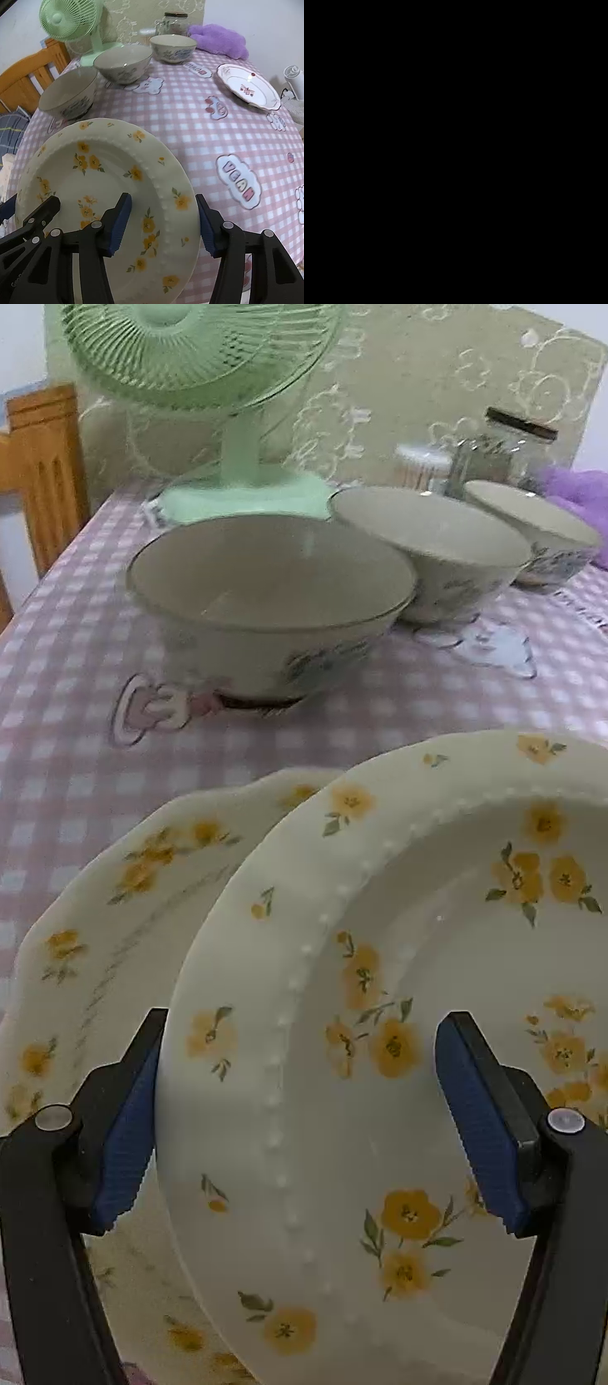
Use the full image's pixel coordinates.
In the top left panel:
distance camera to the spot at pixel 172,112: 25.0 centimeters
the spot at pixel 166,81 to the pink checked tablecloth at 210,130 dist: 15.4 centimeters
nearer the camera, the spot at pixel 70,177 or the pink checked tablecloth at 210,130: the spot at pixel 70,177
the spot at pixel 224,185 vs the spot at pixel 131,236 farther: the spot at pixel 224,185
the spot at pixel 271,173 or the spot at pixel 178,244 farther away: the spot at pixel 271,173
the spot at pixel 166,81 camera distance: 29.6 centimeters
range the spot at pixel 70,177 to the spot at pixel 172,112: 19.4 centimeters
